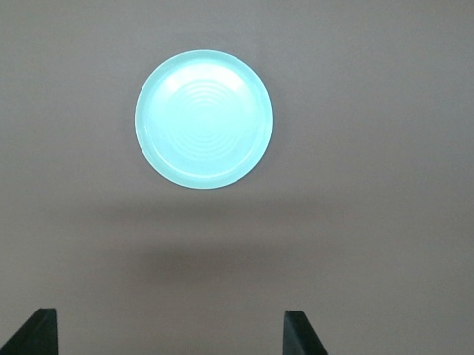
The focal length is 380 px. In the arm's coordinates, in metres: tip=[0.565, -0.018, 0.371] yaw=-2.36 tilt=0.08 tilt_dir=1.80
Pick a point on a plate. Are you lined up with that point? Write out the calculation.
Plate: at (205, 120)
Where the gripper would land: (199, 178)
Gap right in the image ≈ 0.008 m
Gap up in the image ≈ 0.079 m
Image right, in the arm's axes = (cos(yaw), sin(yaw)) = (cos(-2.36), sin(-2.36)) = (-0.710, -0.704)
Image up, in the arm's axes = (-sin(yaw), cos(yaw)) = (0.704, -0.710)
Move = gap right × image right + gap up × image up = 0.008 × (-0.710, -0.704) + 0.079 × (0.704, -0.710) = (0.050, -0.062) m
Target = tip + move = (0.565, -0.018) + (0.050, -0.062) = (0.615, -0.080) m
Distance to move = √(0.050² + (-0.062)²) = 0.080 m
Lined up (within 0.02 m)? 0.080 ≥ 0.02, so no
